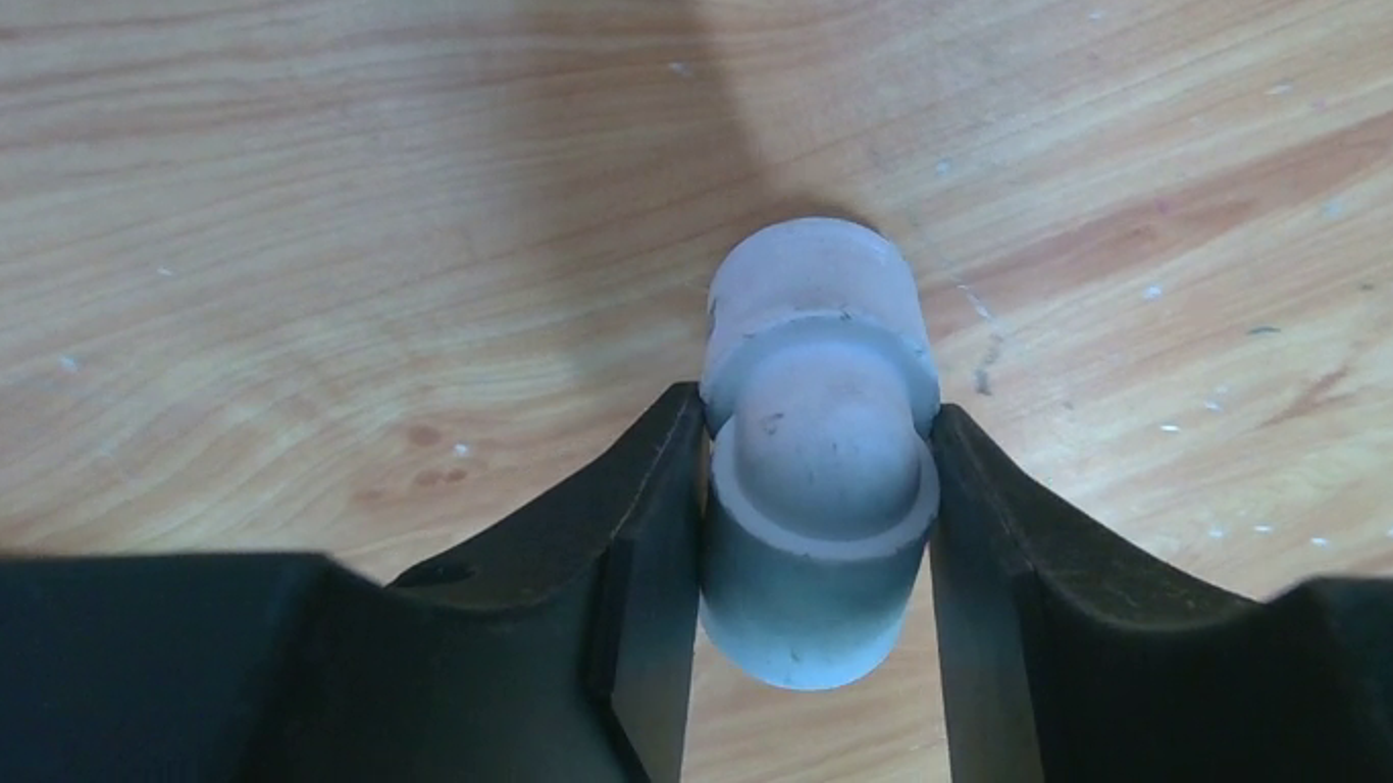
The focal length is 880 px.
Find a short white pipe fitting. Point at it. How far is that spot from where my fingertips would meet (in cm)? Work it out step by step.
Where the fingertips would meet: at (819, 412), depth ≈ 14.9 cm
Short white pipe fitting: at (822, 380), depth ≈ 12.3 cm
Ahead = object depth - fingertip depth = 12.3 - 14.9 = -2.6 cm
Right of the fingertips ≈ 0.1 cm
Down from the fingertips ≈ -0.8 cm
Distance = √(ahead² + right² + down²) = √((-2.6)² + 0.1² + (-0.8)²) = 2.7 cm
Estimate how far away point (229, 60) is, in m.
0.124
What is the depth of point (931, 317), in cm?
17.2
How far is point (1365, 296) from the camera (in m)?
0.191
